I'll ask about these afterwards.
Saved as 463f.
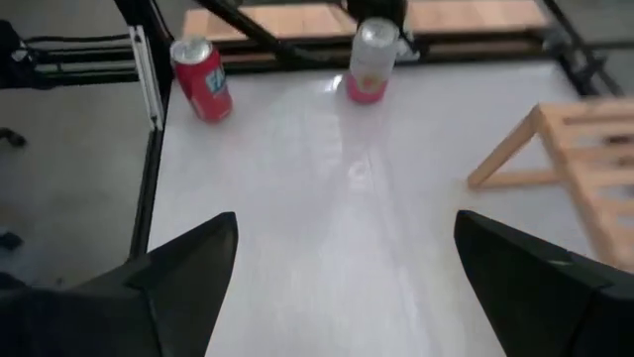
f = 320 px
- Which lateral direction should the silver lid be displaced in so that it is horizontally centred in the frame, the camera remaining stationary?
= right
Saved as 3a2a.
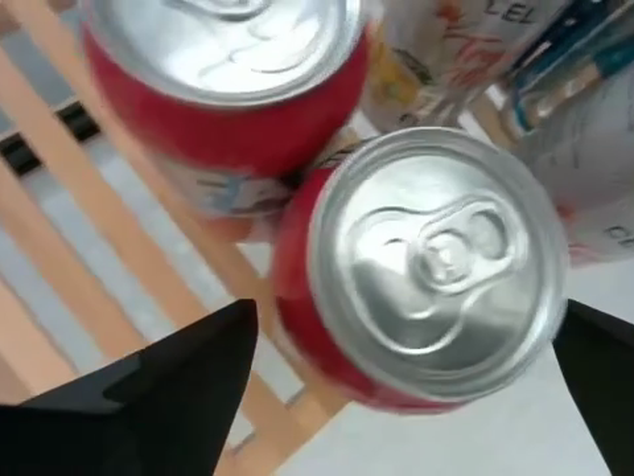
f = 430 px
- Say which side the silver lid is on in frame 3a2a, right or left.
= right
